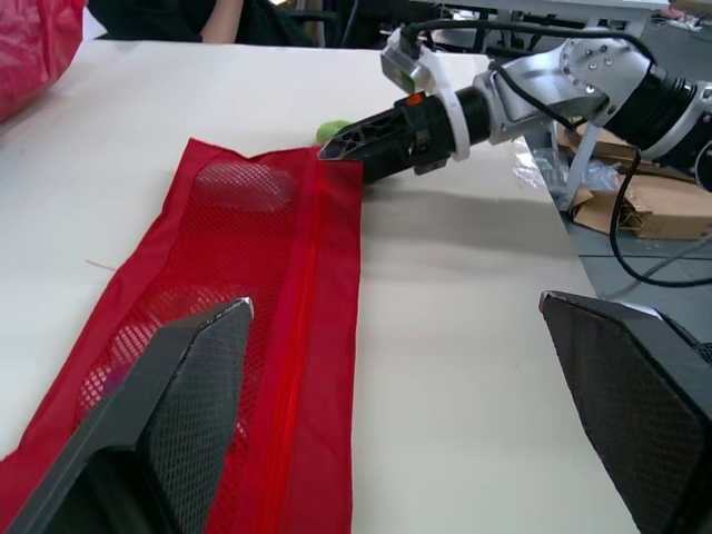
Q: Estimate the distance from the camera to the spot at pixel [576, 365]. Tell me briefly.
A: The depth is 3.5 in.
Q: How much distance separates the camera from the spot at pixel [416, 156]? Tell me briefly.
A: Looks like 14.1 in.
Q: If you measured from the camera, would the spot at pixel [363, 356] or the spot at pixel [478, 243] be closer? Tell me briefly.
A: The spot at pixel [363, 356] is the nearer one.
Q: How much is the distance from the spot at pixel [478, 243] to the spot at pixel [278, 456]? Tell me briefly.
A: roughly 8.9 in
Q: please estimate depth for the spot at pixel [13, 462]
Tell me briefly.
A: Looks like 8.0 in.
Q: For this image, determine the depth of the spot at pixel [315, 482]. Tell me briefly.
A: Roughly 8.2 in.
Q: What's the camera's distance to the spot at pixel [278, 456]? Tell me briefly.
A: Depth: 8.3 in.
